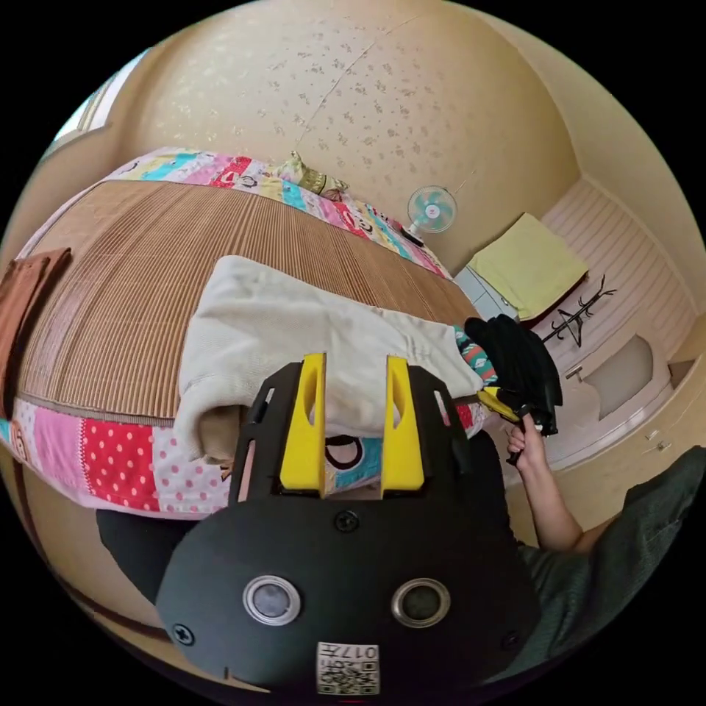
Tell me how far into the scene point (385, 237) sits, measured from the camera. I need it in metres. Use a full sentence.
The distance between the lens and point (385, 237) is 1.198 m.

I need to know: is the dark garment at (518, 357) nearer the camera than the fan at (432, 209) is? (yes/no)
yes

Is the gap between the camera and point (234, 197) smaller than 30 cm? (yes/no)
no

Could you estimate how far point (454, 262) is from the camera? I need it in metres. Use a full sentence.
Relative to the camera, point (454, 262) sits at a depth of 2.285 m.

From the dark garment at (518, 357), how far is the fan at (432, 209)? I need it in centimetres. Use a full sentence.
The 3D distance between the dark garment at (518, 357) and the fan at (432, 209) comes to 144.6 cm.

